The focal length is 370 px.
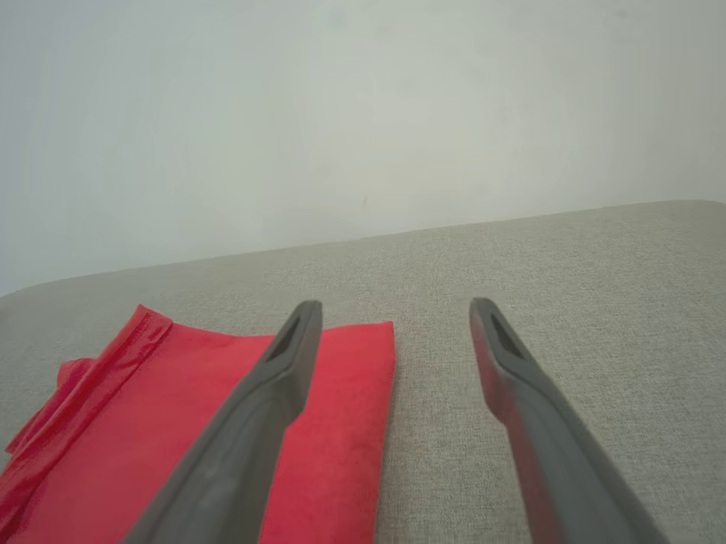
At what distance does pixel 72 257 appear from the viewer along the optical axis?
76.5 cm

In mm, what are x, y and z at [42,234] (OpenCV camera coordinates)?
(-592, -68, 755)

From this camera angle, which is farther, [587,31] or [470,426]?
[587,31]

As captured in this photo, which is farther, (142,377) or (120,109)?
(120,109)

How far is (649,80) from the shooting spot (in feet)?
1.545

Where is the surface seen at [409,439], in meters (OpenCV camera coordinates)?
(0.025, 0.089, 0.191)

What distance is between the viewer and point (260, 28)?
54.3 cm

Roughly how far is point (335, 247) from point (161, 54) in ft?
1.312

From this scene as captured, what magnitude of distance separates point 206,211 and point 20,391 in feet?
1.360

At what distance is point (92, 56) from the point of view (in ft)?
1.971

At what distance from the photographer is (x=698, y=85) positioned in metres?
0.461

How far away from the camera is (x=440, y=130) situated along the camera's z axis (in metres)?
0.552

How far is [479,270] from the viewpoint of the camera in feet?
1.060

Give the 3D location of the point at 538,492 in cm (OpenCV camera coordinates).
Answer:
(3.0, 3.7, 5.7)

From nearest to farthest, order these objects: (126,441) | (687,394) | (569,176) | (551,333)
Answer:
(687,394) → (126,441) → (551,333) → (569,176)

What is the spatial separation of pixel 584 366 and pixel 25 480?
30.2cm

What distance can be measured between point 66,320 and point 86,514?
30.1 cm

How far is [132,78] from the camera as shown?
60.4 centimetres

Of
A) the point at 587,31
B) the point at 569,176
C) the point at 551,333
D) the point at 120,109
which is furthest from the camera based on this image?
the point at 120,109

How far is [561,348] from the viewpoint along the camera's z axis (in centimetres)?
21.8

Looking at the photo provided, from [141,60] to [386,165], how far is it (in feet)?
1.252

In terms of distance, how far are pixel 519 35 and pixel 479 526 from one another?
56.2 centimetres
